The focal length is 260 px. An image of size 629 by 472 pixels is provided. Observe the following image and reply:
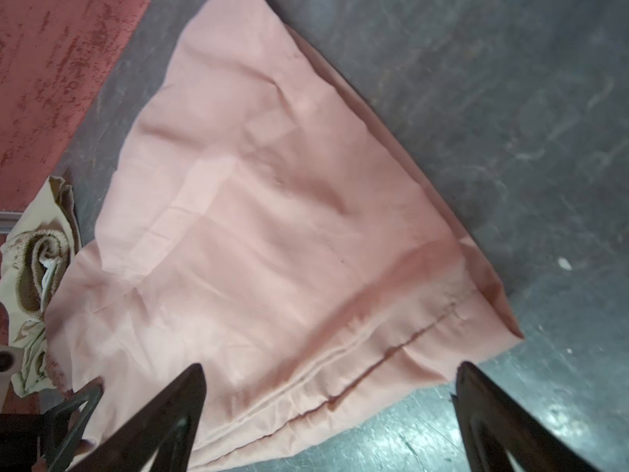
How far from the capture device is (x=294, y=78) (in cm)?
20.3

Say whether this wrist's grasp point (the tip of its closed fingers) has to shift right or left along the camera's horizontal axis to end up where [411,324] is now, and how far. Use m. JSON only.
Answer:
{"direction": "right", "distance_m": 0.055}

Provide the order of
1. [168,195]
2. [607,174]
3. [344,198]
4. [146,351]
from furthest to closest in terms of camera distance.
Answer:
[146,351]
[168,195]
[344,198]
[607,174]

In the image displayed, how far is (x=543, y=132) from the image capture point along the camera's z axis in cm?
13.1

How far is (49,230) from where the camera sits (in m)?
0.450

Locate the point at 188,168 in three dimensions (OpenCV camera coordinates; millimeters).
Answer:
(-116, -58, 250)

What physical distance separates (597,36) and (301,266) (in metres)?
0.202

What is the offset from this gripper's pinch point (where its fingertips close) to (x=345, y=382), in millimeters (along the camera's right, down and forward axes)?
(18, 45, 87)

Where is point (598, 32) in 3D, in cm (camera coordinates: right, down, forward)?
(13.7, -9.2, 11.9)

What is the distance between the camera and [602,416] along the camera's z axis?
120mm

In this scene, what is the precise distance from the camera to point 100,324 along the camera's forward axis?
32.4 cm

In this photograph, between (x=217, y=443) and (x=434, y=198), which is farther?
(x=217, y=443)

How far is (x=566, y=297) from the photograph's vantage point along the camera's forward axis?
127 millimetres

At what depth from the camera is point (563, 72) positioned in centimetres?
12.6

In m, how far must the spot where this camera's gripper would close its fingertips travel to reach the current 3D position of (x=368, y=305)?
0.079

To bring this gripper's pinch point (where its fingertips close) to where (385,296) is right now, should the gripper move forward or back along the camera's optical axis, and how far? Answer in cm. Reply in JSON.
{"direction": "forward", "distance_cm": 6.5}

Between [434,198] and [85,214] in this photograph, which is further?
[85,214]

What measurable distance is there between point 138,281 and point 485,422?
0.351m

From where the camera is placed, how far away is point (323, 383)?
7.57 inches

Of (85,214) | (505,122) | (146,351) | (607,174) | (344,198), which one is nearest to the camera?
(607,174)

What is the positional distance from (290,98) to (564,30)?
0.547 ft

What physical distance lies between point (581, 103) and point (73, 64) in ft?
1.963

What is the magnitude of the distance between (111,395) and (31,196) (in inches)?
22.20

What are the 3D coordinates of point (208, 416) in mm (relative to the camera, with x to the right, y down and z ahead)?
(-91, 147, 240)

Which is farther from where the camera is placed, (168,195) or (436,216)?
(168,195)

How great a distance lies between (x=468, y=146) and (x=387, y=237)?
68 mm

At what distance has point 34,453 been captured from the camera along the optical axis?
0.310 metres
